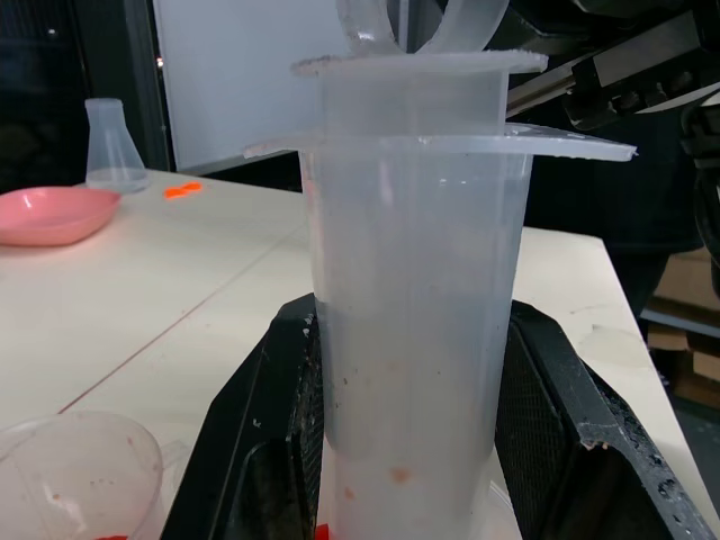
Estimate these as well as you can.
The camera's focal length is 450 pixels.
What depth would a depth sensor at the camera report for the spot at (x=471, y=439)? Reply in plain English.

Approximately 0.079 metres.

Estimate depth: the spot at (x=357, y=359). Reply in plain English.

Somewhere near 0.074 metres.

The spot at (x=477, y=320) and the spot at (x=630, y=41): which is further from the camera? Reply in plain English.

The spot at (x=630, y=41) is the farther one.

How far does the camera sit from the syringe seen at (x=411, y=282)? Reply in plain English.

Looks like 0.068 metres.

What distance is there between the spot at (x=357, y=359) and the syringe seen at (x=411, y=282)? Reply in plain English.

0.017 metres or so.

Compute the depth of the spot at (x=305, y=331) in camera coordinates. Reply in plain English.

I'd say 0.077 metres.

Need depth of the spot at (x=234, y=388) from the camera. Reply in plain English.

Roughly 0.066 metres.

